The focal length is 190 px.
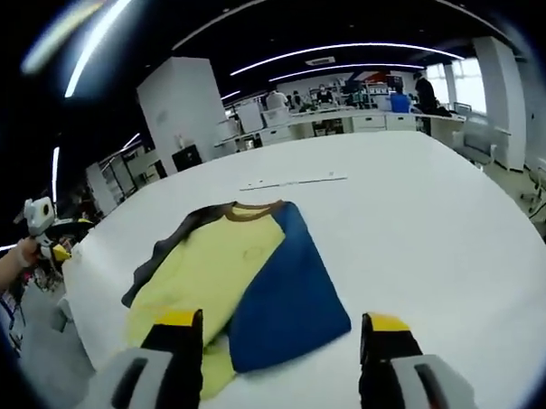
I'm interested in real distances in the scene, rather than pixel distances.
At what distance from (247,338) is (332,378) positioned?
0.282 ft

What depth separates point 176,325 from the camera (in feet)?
0.241

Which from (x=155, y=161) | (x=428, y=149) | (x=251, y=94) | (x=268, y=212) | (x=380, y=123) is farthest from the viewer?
(x=251, y=94)

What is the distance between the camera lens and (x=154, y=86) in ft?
7.463

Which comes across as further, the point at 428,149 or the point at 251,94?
the point at 251,94

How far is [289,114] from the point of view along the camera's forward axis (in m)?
2.416

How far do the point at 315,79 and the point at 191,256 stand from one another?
6.665m

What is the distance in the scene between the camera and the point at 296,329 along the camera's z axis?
0.475 feet

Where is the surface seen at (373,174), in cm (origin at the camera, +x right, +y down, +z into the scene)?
(24.3, -7.8, 41.4)

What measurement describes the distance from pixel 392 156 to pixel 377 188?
0.236 meters

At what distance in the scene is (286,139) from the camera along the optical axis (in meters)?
2.241

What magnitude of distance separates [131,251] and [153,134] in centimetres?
311.1

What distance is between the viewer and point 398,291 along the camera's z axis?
0.513 feet

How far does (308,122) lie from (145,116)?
2.800 metres

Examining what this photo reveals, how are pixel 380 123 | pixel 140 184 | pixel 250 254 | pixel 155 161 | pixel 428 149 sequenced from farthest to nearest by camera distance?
1. pixel 140 184
2. pixel 155 161
3. pixel 380 123
4. pixel 428 149
5. pixel 250 254

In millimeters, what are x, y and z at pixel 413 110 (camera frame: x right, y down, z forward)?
(1725, -1248, 1698)

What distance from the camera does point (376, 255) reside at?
0.211 m

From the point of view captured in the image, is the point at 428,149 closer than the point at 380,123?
Yes

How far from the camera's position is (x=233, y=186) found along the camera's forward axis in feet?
1.967

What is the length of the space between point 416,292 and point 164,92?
136.39 inches

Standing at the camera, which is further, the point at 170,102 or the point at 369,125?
the point at 170,102

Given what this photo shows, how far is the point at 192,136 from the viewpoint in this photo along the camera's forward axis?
256.3 cm

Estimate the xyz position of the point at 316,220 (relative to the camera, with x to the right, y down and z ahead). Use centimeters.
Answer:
(7.4, 2.7, 31.4)
